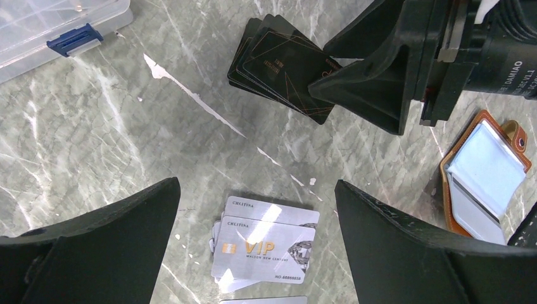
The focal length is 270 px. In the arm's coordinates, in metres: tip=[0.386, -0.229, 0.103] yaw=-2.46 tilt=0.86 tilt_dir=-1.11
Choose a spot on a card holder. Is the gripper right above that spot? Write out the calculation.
Card holder: at (511, 133)
Going straight down, the gripper lands at: (236, 168)
Error right in the image ~ 0.302 m
Error up in the image ~ 0.034 m
Image right, in the arm's axes = (cos(yaw), sin(yaw)) = (cos(-2.46), sin(-2.46)) = (-0.777, -0.630)
Image up, in the arm's axes = (-sin(yaw), cos(yaw)) = (0.630, -0.777)
Move = error right * image right + error up * image up = 0.302 * (-0.777, -0.630) + 0.034 * (0.630, -0.777) = (-0.213, -0.217) m
Goal = tip + move = (0.386, -0.229) + (-0.213, -0.217) = (0.173, -0.446) m
Distance to move = sqrt((-0.213)**2 + (-0.217)**2) = 0.304 m
Lined up (within 0.02 m)? 0.304 >= 0.02, so no
